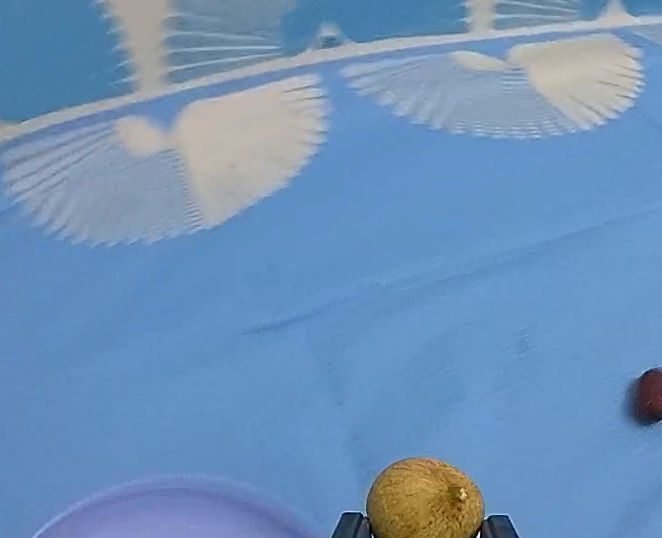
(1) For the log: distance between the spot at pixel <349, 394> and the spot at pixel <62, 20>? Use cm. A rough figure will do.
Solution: roughly 39 cm
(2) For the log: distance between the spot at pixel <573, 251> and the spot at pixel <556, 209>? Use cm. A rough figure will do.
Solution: roughly 4 cm
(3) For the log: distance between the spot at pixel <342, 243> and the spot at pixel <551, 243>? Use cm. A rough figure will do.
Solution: roughly 14 cm
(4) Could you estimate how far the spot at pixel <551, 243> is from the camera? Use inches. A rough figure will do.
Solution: roughly 18 in
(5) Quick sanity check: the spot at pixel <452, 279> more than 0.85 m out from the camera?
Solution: no
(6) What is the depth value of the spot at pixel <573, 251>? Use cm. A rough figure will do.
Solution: roughly 45 cm
